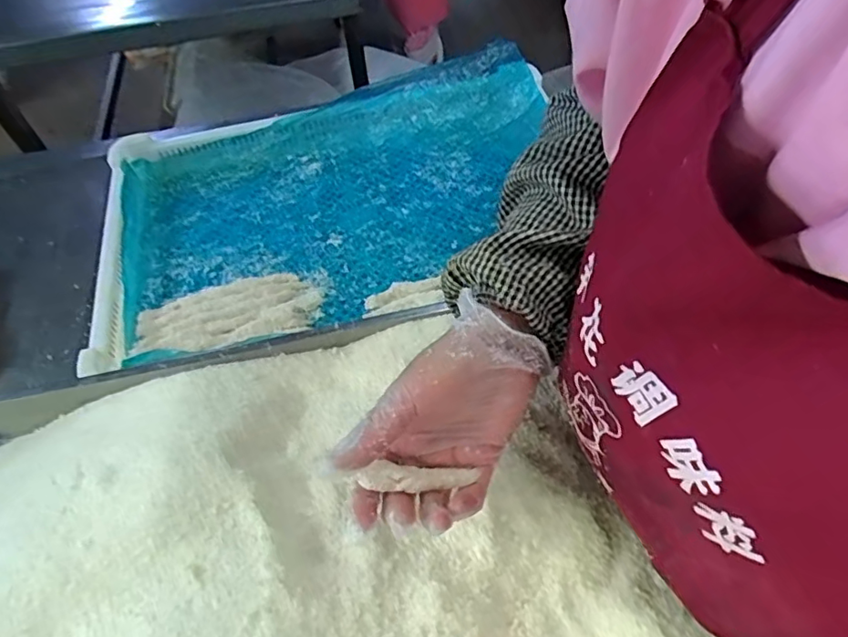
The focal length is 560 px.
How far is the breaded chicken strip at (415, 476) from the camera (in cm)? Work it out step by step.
Edge pixels: (354, 472), (473, 483)
Physical size ≈ 7.9 cm
Size in the image = √((473 - 354)² + (483 - 472)²) = 120 px
Distance from the camera = focal length × physical size / size in the image = 560 × 7.9 / 120 = 36.9 cm
